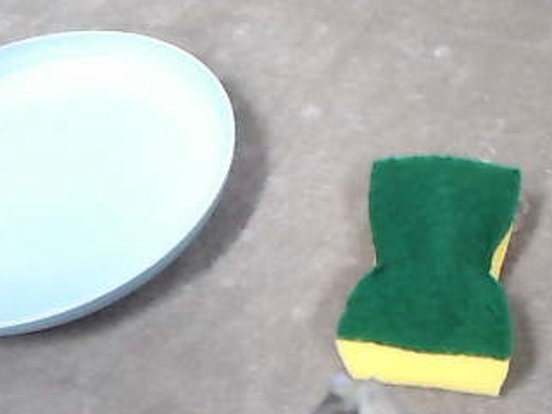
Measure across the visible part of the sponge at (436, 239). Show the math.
True size ≈ 10.1 cm
Opposite edges: (419, 385), (447, 157)
Apparent size = sqrt((447 - 419)^2 + (385 - 157)^2) = 230 px
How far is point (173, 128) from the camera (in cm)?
41.6
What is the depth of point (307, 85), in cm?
43.8
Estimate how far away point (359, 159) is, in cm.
39.9
